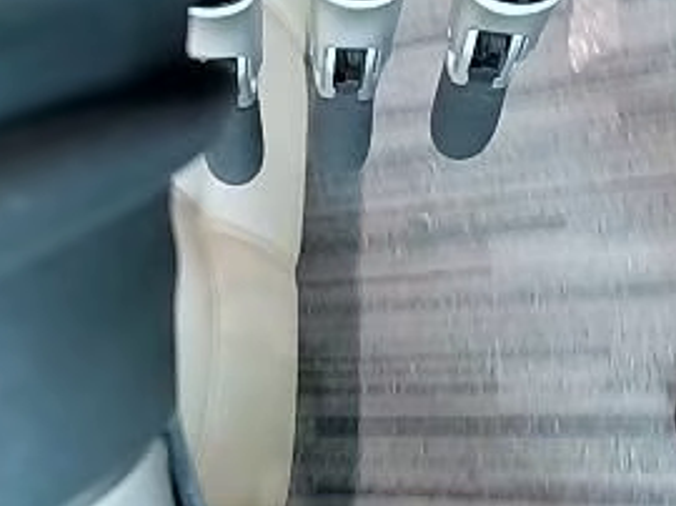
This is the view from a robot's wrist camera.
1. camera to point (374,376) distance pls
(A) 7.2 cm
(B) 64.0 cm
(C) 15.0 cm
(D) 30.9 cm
B
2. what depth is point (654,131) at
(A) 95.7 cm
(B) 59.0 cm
B
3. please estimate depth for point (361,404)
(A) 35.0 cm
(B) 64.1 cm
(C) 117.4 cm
B
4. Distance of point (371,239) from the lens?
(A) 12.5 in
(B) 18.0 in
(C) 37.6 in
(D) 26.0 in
D
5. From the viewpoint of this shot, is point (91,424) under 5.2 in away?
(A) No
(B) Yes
B
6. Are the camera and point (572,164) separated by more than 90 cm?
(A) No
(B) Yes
A
